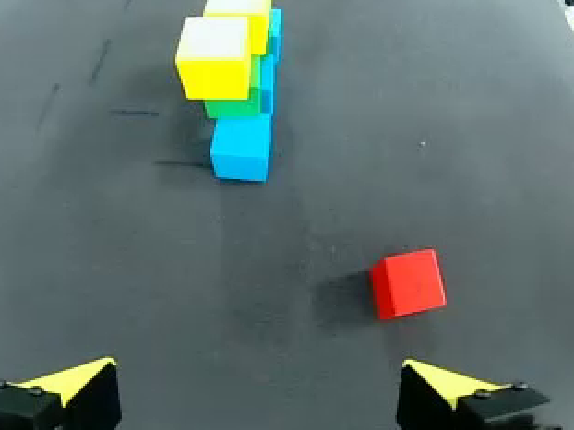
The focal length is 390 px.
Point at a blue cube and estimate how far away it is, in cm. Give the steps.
Pixel: (242, 143)
Edge pixels: (239, 179), (242, 118)
Apparent span = √((242 − 239)² + (179 − 118)²) = 61 px
Real span ≈ 3.5 cm
Distance = focal length × real span / apparent span = 390 × 3.5 / 61 = 22.4 cm
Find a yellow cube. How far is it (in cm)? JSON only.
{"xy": [213, 58], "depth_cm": 15.7}
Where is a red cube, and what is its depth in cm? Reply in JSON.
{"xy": [406, 281], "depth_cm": 18.6}
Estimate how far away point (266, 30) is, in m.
0.177
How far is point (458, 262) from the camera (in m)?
0.216
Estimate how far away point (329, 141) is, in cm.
24.2
